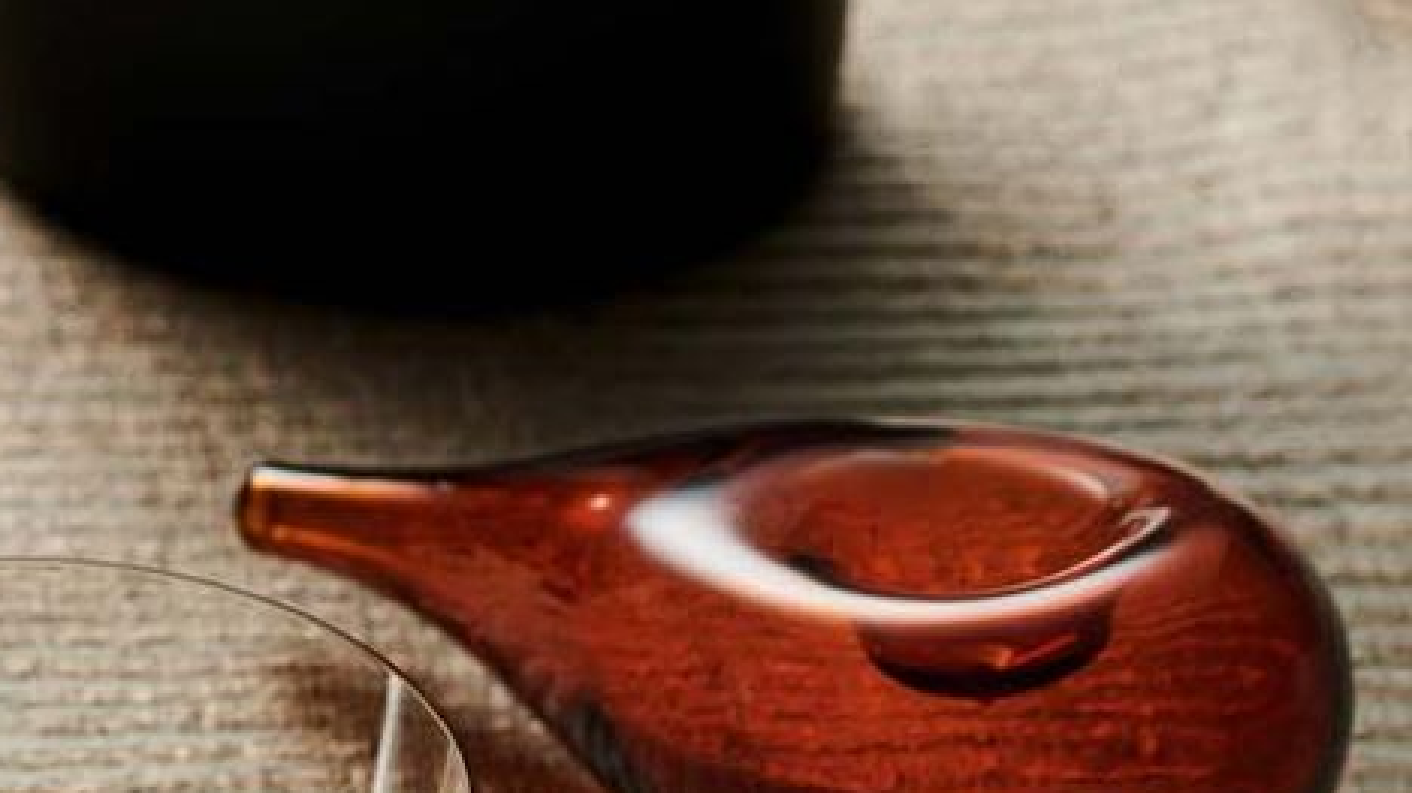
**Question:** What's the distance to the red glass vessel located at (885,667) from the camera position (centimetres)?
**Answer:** 71.1

